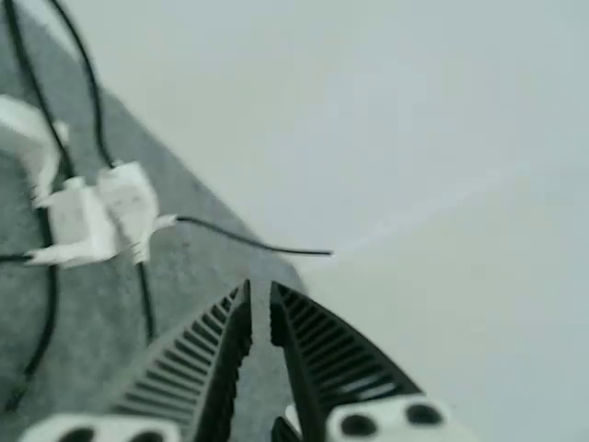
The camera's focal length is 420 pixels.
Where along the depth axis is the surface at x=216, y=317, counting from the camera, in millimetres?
It's 109 mm away.
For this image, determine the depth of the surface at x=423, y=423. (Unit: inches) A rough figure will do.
Depth: 3 in.
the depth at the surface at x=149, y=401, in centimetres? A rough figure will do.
It's 8 cm away.
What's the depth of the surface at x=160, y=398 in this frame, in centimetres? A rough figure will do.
I'd say 8 cm.
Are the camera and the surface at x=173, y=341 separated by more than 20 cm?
no
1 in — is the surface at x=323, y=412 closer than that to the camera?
no
